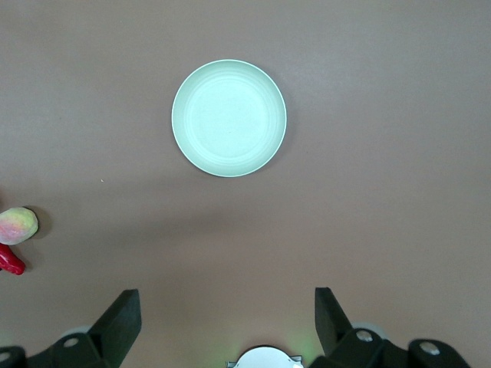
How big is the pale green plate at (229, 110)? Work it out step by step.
Real size ≈ 22.7 cm
Opposite edges: (229, 60), (229, 176)
Apparent size = 176 − 60 = 116 px
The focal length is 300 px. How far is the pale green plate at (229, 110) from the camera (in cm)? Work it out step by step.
Distance from the camera = focal length × real size / apparent size = 300 × 22.7 / 116 = 58.7 cm
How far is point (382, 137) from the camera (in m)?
0.604
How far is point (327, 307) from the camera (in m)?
0.125
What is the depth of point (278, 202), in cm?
63.7
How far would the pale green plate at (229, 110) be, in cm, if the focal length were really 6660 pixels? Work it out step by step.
Distance from the camera = focal length × real size / apparent size = 6660 × 22.7 / 116 = 1303.3 cm
